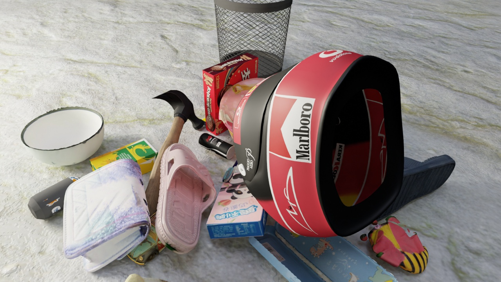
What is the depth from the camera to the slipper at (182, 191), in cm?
60.7
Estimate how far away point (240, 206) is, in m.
0.594
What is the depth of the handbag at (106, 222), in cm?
57.7
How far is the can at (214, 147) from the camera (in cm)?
76.8
